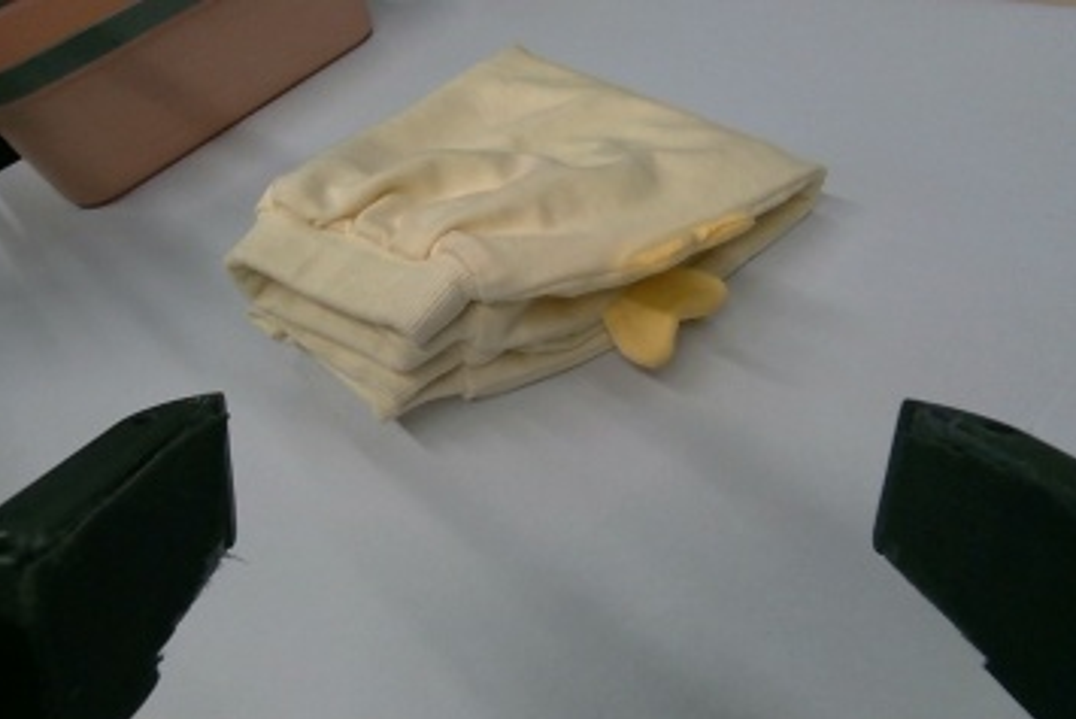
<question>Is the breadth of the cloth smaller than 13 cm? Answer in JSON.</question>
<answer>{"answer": false}</answer>
